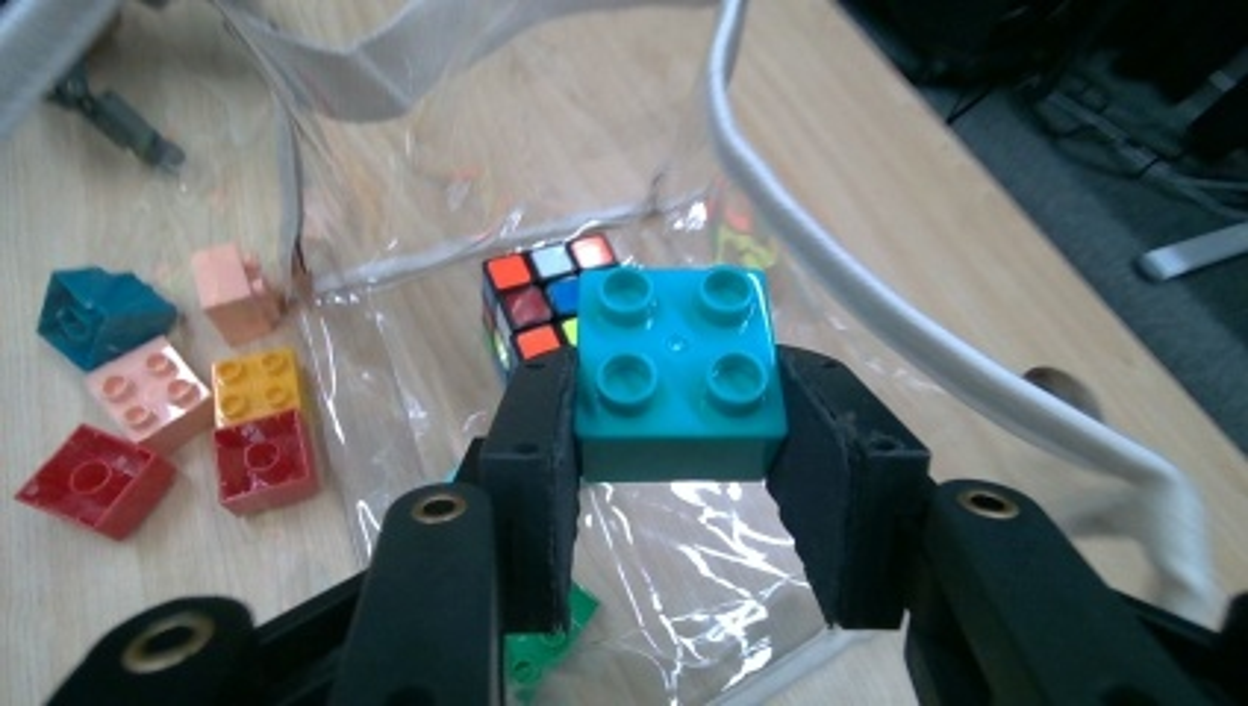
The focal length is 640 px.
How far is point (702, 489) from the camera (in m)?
0.293
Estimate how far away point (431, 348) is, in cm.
30.4
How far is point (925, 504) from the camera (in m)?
0.069
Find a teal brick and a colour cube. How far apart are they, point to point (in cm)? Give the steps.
Teal brick: pixel (678, 366), depth ≈ 9.4 cm
Colour cube: pixel (543, 301), depth ≈ 25.9 cm
Gap across the image ≈ 4.6 cm
Depth gap = 25.9 - 9.4 = 16.5 cm
Total distance = √(gap across the image² + depth gap²) = √(4.6² + 16.5²) = 17.1 cm
